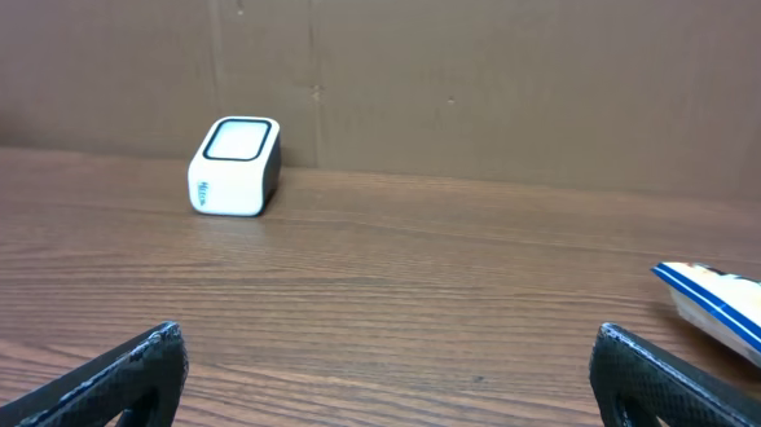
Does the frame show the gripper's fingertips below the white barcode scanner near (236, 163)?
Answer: yes
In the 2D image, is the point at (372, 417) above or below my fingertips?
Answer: below
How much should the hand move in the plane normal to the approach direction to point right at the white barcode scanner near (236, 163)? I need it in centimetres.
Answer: 18.0 cm left / 10.4 cm down
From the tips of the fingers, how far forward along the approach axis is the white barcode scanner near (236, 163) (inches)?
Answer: 15.5 in
